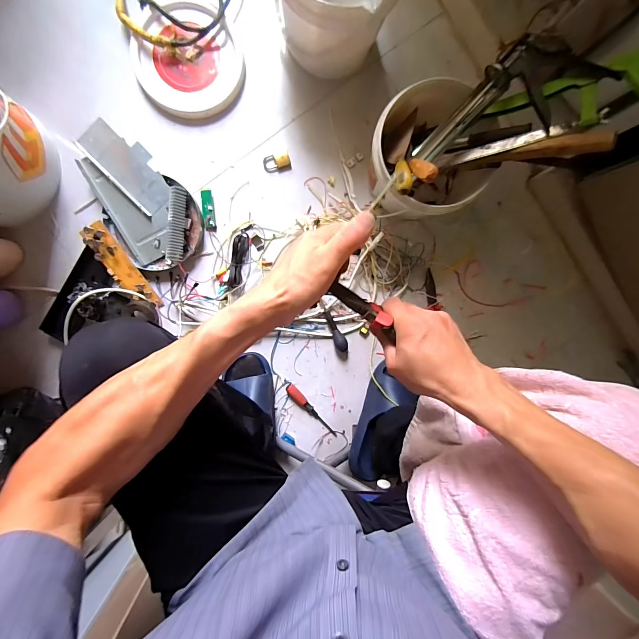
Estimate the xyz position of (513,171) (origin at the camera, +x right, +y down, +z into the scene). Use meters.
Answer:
(0.440, -0.335, 0.742)

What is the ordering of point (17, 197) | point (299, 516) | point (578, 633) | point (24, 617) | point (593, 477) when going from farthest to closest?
1. point (578, 633)
2. point (17, 197)
3. point (299, 516)
4. point (593, 477)
5. point (24, 617)

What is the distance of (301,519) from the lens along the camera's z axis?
1.295 feet

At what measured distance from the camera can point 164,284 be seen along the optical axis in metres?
0.73

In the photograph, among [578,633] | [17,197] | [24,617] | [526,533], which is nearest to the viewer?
[24,617]

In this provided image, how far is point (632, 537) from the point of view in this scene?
0.24m

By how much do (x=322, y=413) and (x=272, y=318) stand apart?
52.7cm

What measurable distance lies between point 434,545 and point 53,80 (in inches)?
40.64

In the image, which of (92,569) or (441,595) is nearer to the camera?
(441,595)

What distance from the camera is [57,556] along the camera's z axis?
8.21 inches

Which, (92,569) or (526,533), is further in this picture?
(92,569)

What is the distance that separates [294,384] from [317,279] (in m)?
0.51

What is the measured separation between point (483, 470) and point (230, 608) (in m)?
0.28

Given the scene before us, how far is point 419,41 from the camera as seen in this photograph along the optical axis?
73.5 centimetres

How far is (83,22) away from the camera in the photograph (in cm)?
66.9

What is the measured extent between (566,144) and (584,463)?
1.567 ft

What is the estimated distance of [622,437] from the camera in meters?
0.30

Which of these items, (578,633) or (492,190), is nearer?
(492,190)

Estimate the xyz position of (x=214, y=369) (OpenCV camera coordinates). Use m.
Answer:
(-0.100, 0.048, 0.312)

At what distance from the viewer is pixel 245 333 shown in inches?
12.17

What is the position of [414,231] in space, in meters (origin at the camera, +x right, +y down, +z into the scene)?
(0.220, -0.203, 0.755)

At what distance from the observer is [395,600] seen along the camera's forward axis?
0.26 m

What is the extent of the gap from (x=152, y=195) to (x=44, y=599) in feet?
2.27
